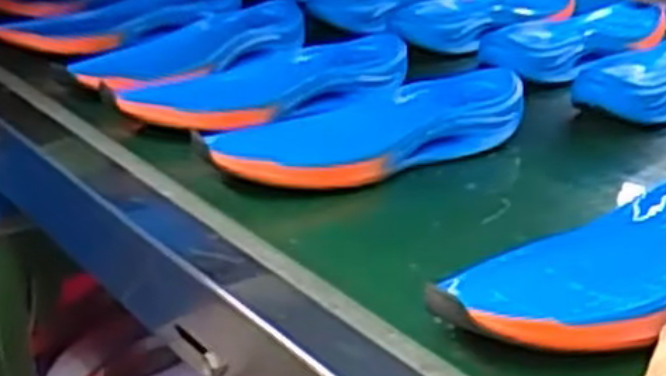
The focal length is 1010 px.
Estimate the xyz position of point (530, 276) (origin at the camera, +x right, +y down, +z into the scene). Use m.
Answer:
(0.109, 0.049, 0.545)

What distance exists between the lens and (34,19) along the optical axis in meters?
1.090

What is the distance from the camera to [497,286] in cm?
53.8

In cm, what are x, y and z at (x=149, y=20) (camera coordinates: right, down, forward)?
(-18.7, -17.2, 108.6)

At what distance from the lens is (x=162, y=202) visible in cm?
70.8

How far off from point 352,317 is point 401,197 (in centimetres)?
20.2

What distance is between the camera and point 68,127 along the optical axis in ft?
2.864

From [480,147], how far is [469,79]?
69 millimetres

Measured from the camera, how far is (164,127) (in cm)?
80.9

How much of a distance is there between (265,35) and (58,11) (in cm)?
25.9

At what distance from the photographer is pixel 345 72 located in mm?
877

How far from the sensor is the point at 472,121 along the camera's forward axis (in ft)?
2.512

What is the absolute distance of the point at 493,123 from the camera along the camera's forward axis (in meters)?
0.772

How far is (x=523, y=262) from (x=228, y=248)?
18.7 cm

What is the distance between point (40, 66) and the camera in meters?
0.961

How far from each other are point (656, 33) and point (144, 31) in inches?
20.56

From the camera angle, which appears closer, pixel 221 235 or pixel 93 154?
pixel 221 235

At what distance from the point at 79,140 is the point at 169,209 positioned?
0.171m

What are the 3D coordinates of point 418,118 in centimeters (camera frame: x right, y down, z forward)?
(6.6, -5.2, 76.7)

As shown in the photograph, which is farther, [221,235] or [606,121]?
[606,121]
